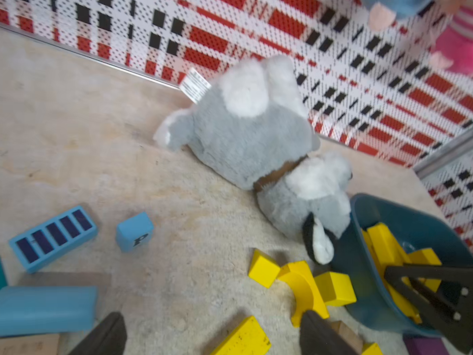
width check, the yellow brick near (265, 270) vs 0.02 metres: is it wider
yes

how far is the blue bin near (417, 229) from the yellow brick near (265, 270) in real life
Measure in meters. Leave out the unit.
0.314

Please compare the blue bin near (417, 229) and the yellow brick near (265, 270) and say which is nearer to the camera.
yellow brick

